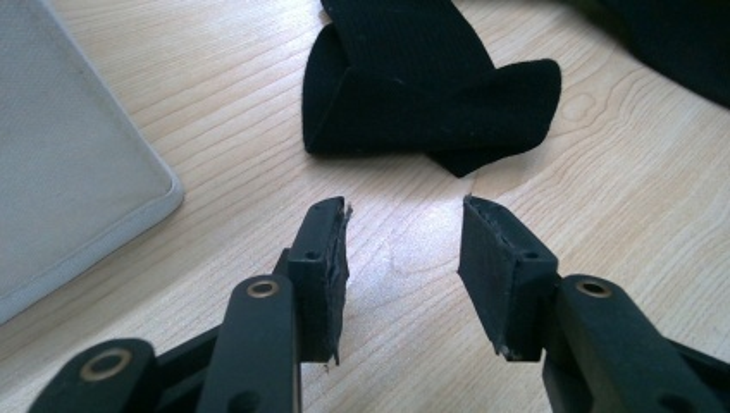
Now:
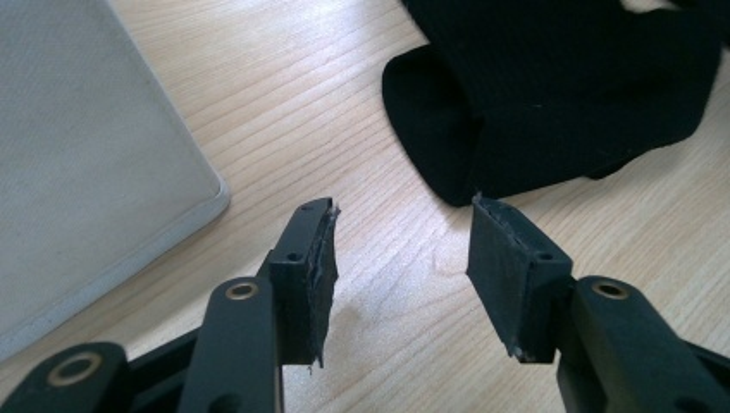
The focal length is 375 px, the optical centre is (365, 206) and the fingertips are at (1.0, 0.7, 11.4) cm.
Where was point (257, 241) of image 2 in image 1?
[211, 240]
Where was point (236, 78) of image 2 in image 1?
[194, 70]
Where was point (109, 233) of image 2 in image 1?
[44, 232]
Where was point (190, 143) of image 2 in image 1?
[135, 139]
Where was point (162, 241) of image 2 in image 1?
[108, 241]
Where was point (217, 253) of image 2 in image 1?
[168, 253]
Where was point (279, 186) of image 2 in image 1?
[237, 183]
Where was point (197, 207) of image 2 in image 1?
[146, 205]
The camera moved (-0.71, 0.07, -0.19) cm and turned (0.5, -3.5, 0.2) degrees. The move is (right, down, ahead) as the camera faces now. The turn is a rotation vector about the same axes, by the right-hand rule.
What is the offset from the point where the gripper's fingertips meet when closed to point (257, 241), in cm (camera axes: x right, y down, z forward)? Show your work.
In image 1: (211, 240)
Lens distortion: small
Corrected for the turn = (211, 240) rotated by (-0.5, 3.5, -0.2) degrees = (237, 243)
Disparity in x = 237 - 257 = -20 px
Pixels from centre = 237 - 365 = -128 px
Depth = (focal length * move right - pixels from centre * move ahead) / disparity = (375 * (-0.71) - (-128) * (-0.19)) / (-20) = (-266.25 - 24.32) / (-20) = -290.57 / (-20) = 14.5 cm
Right of the camera = (x - centre x) * depth / focal length = (257 - 365) * 14.5 / 375 = -4.2 cm
Down from the camera = (y - centre y) * depth / focal length = (241 - 206) * 14.5 / 375 = 1.4 cm
From the fingertips = (right, down, depth) - fingertips = (-4.2, 1.4, 14.5) - (1.0, 0.7, 11.4) = (-5.2, 0.7, 3.1) cm
If I closed now, would that point be between the fingertips? no
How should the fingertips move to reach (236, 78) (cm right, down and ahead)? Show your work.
In image 1: (194, 70)
Lens distortion: small
Corrected for the turn = (194, 70) rotated by (-0.5, 3.5, -0.2) degrees = (221, 78)
Disparity in x = 221 - 236 = -15 px
Pixels from centre = 221 - 365 = -144 px
Depth = (focal length * move right - pixels from centre * move ahead) / disparity = (375 * (-0.71) - (-144) * (-0.19)) / (-15) = (-266.25 - 27.36) / (-15) = -293.61 / (-15) = 19.6 cm
Right of the camera = (x - centre x) * depth / focal length = (236 - 365) * 19.6 / 375 = -6.7 cm
Down from the camera = (y - centre y) * depth / focal length = (78 - 206) * 19.6 / 375 = -6.7 cm
From the fingertips = (right, down, depth) - fingertips = (-6.7, -6.7, 19.6) - (1.0, 0.7, 11.4) = (-7.7, -7.4, 8.2) cm
If I closed now, would that point be between the fingertips? no
